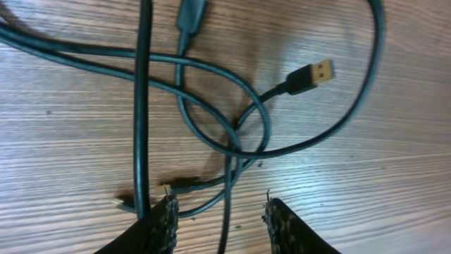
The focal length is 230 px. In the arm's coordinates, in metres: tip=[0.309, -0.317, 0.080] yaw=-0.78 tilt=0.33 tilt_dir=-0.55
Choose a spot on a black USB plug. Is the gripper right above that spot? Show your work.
Black USB plug: at (304, 80)
Where the gripper would land: (187, 129)
Offset right in the picture ≈ 0.071 m
Offset up in the picture ≈ 0.041 m
Picture right, in the arm's axes = (cos(yaw), sin(yaw)) = (cos(-0.78), sin(-0.78)) = (0.711, -0.703)
Picture up, in the arm's axes = (-sin(yaw), cos(yaw)) = (0.703, 0.711)
Move = offset right × picture right + offset up × picture up = 0.071 × (0.711, -0.703) + 0.041 × (0.703, 0.711) = (0.079, -0.021) m
Target = tip + move = (0.309, -0.317) + (0.079, -0.021) = (0.388, -0.338) m
Length of the move = √(0.079² + (-0.021)²) = 0.082 m
Lined up (within 0.02 m)? 0.082 ≥ 0.02, so no
